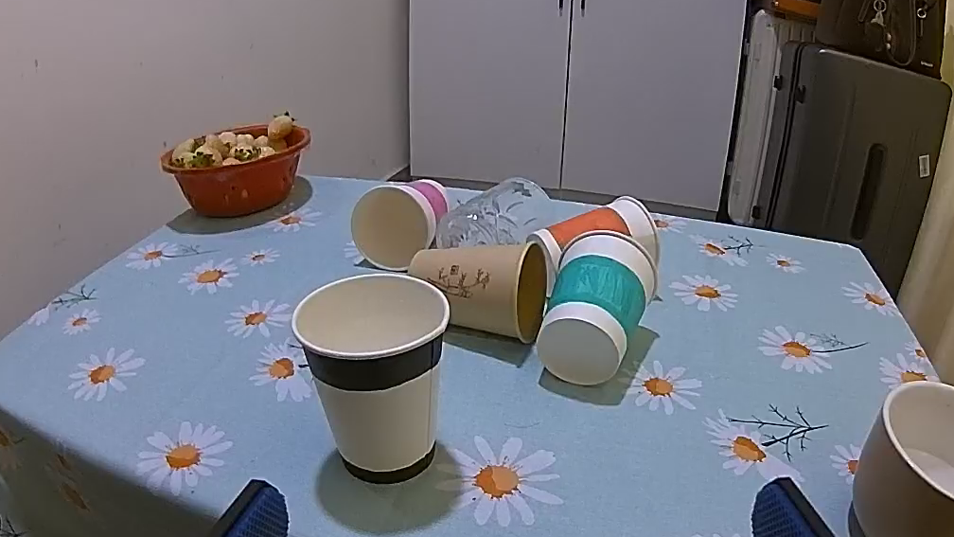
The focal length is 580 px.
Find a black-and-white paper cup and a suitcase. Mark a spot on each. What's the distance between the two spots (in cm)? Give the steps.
Black-and-white paper cup: pixel (367, 332), depth ~ 29.1 cm
Suitcase: pixel (856, 127), depth ~ 103.2 cm
Gap across the image ~ 90.9 cm
Depth gap = 103.2 - 29.1 = 74.1 cm
Distance = sqrt(gap across the image**2 + depth gap**2) = sqrt(90.9**2 + 74.1**2) = 117.3 cm
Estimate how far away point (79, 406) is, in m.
0.321
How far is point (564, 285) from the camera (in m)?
0.379
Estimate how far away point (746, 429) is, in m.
0.340
